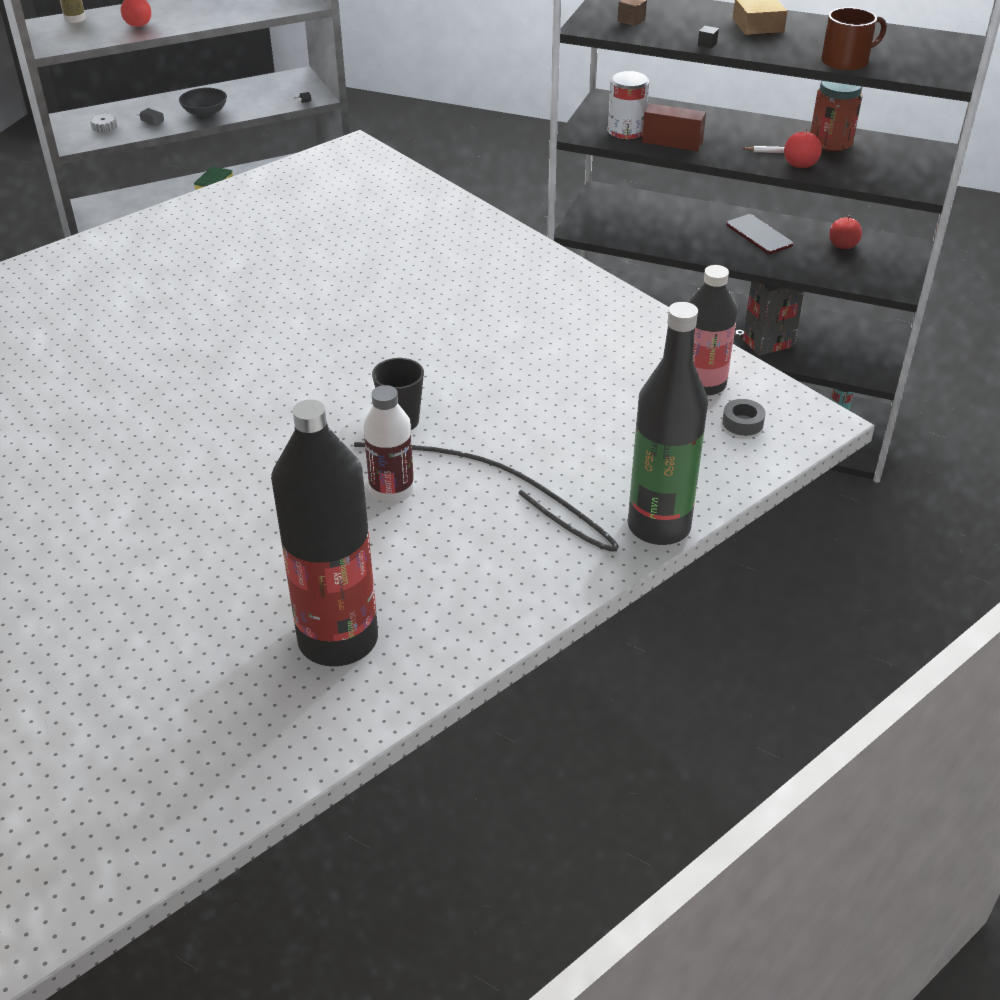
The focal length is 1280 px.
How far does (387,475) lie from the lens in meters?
1.520

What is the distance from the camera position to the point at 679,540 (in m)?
1.497

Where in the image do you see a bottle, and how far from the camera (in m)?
[388, 447], 1.492 m

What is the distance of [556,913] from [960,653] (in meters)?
1.043

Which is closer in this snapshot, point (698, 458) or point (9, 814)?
point (9, 814)

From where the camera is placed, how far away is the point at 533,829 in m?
2.081

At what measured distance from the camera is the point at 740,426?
1.636 metres

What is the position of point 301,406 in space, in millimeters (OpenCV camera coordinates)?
(-184, -87, 1185)

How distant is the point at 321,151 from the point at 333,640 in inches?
46.76

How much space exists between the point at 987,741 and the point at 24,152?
3443mm

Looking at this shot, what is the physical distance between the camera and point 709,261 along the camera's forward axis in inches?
100.45

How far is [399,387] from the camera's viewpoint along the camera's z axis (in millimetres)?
1593

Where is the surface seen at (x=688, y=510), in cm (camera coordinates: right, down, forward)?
(21.8, 1.2, 147.3)

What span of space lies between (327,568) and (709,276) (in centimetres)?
65.9

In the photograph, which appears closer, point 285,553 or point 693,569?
point 285,553

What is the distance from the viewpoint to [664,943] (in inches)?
37.34

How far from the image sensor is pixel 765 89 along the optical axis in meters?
3.708

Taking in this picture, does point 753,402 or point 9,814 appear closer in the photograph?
point 9,814
